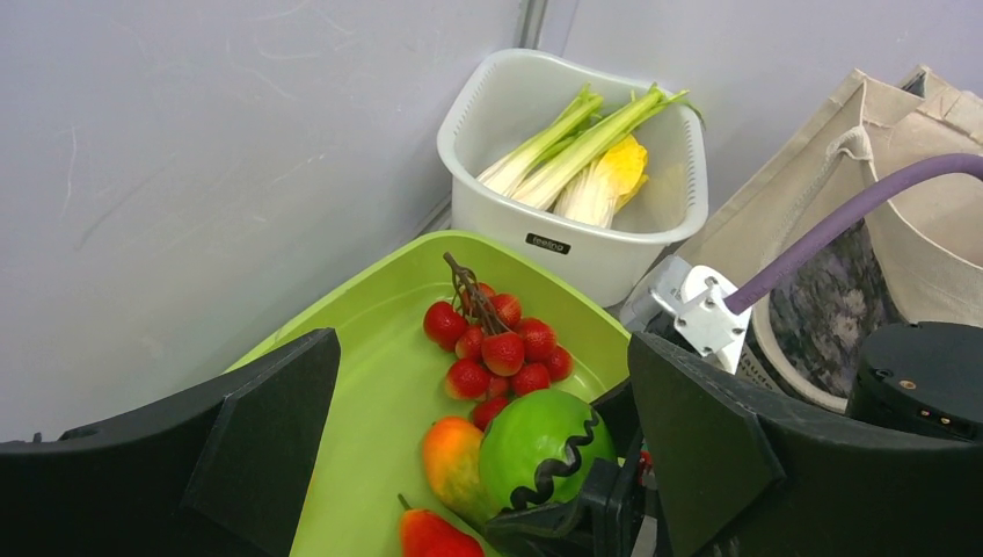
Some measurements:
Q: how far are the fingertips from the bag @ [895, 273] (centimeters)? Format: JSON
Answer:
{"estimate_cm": 33.0}
